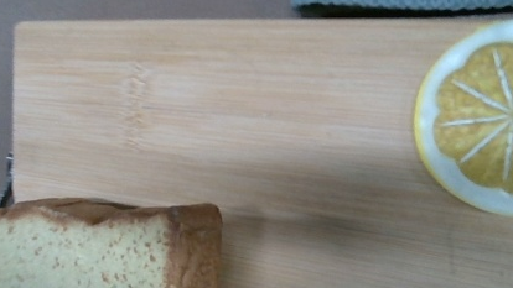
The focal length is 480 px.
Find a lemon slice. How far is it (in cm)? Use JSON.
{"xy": [503, 111], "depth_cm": 14.2}
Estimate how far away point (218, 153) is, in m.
0.187
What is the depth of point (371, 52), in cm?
15.9
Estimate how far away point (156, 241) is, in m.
0.147
